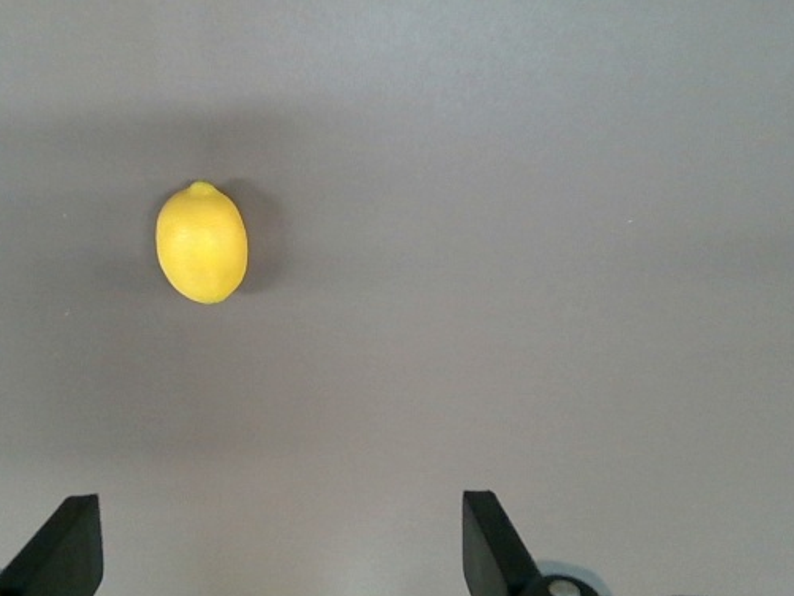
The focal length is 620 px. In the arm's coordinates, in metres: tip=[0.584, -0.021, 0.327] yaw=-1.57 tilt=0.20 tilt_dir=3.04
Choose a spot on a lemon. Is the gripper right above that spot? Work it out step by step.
Lemon: pixel (200, 229)
Going straight down, the gripper lands at: (311, 225)
Error right in the picture ≈ -0.076 m
Error up in the picture ≈ 0.011 m
Picture right, in the arm's axes = (cos(yaw), sin(yaw)) = (cos(-1.57), sin(-1.57)) = (0.001, -1.000)
Picture up, in the arm's axes = (-sin(yaw), cos(yaw)) = (1.000, 0.001)
Move = error right × picture right + error up × picture up = -0.076 × (0.001, -1.000) + 0.011 × (1.000, 0.001) = (0.011, 0.076) m
Goal = tip + move = (0.584, -0.021) + (0.011, 0.076) = (0.595, 0.055) m
Length of the move = √(0.011² + 0.076²) = 0.077 m
Lined up (within 0.02 m)? 0.077 ≥ 0.02, so no
